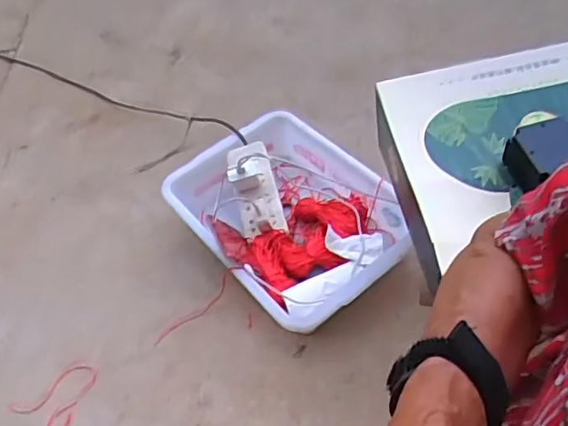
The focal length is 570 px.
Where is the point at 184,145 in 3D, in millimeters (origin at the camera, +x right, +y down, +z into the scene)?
(-217, -147, 1240)

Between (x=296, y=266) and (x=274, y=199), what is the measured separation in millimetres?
131

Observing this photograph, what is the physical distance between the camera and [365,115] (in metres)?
1.20

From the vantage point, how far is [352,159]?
102.2 centimetres

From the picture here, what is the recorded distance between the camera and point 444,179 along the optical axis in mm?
662

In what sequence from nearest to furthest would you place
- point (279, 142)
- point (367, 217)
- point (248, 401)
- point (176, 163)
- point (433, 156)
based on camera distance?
point (433, 156) → point (248, 401) → point (367, 217) → point (279, 142) → point (176, 163)

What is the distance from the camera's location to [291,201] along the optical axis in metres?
1.09

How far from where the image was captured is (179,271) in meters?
1.02

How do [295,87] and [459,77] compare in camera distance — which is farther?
[295,87]

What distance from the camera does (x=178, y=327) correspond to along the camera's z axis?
94.1 centimetres

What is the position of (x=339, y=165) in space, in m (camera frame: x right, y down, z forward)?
(0.103, -0.088, 1.044)

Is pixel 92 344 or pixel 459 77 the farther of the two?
pixel 92 344

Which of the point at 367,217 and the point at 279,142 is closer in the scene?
the point at 367,217

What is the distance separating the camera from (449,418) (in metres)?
0.25

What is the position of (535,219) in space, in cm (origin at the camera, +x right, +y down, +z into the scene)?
(14.8, 0.4, 33.0)

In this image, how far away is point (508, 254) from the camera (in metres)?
0.34

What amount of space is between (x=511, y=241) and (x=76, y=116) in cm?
129.7

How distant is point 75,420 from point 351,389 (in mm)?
431

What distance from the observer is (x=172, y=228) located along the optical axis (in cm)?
103.2

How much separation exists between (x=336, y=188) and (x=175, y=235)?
30.7 cm

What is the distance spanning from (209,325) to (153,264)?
0.18m

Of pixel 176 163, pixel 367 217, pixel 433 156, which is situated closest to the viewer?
pixel 433 156

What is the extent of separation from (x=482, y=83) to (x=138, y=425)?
690 millimetres
